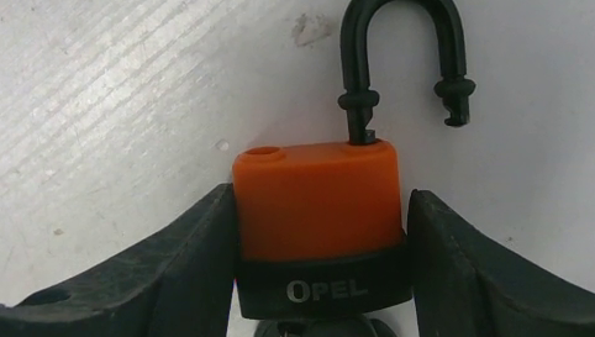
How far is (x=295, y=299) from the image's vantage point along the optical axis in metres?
0.136

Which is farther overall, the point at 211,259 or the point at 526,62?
the point at 526,62

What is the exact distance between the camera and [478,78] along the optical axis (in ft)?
0.469

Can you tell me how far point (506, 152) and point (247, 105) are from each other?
0.245ft

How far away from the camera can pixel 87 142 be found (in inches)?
5.87

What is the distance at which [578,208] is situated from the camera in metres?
0.156

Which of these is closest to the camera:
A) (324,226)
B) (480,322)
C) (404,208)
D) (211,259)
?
(480,322)

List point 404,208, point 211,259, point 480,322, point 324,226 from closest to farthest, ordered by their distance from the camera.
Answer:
point 480,322
point 211,259
point 324,226
point 404,208

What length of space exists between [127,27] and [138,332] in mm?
93

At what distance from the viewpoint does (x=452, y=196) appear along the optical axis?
0.508ft

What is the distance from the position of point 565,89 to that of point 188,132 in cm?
10.6

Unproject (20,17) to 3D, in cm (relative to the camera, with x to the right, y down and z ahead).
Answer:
(-7.0, -3.8, 13.8)

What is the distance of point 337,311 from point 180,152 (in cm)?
6.0

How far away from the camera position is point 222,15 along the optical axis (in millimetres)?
137

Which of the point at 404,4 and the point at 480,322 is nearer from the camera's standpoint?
the point at 480,322

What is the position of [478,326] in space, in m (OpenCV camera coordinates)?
(0.026, 0.022, 0.075)

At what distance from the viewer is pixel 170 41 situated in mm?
140

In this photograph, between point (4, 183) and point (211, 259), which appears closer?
point (211, 259)

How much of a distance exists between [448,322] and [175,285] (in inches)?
1.82

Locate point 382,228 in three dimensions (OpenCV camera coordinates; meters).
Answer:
(0.021, 0.015, 0.134)

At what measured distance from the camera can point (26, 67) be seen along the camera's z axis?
14.2cm

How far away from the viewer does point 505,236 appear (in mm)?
159
